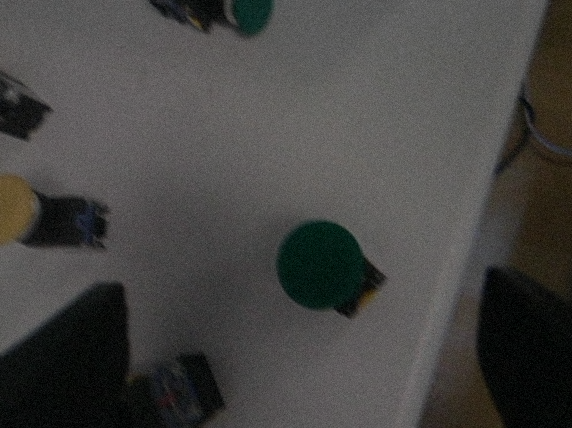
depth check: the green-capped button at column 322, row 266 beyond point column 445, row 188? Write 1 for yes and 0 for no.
0
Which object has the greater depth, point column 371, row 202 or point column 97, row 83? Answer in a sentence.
Point column 97, row 83 lies farther out.
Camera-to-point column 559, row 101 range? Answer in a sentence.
Its depth is about 41.1 inches.
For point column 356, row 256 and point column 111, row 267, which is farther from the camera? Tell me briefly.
Point column 111, row 267, by depth.
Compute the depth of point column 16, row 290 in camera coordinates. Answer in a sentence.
It's about 15.0 inches away.
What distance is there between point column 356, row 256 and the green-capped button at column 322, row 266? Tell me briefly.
Best guess: 0.6 inches.
